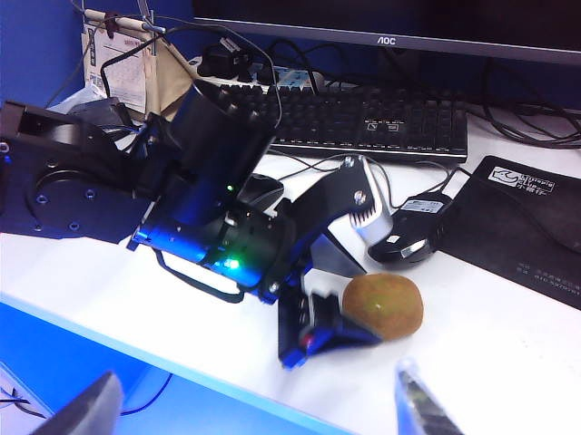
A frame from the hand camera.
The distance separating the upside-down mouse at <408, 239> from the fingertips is 33.8 cm.
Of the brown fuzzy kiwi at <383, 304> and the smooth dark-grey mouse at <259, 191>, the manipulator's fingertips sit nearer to the brown fuzzy kiwi.
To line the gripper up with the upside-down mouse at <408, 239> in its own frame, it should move 11.6 cm right and 15.3 cm down.
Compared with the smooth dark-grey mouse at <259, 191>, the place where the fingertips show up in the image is lower.
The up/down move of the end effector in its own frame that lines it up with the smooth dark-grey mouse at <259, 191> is 15.5 cm down.
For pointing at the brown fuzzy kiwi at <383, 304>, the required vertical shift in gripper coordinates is down.
